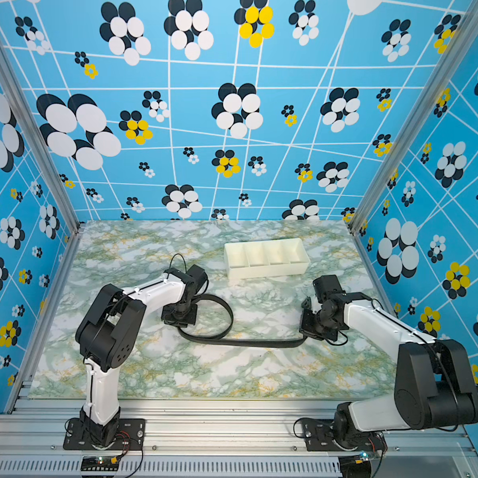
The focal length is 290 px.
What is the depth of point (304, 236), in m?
1.195
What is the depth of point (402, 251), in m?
0.989
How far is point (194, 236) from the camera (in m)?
1.197
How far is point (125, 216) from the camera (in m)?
1.244
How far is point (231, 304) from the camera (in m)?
0.992
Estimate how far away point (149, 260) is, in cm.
111.8
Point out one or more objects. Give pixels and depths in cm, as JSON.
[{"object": "white compartment storage tray", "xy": [271, 257], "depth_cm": 111.9}]
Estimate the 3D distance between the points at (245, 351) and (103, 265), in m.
0.596
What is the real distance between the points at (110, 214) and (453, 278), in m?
1.167
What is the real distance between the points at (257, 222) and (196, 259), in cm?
33.6
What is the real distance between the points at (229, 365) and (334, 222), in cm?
76.5
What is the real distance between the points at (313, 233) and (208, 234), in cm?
43.2
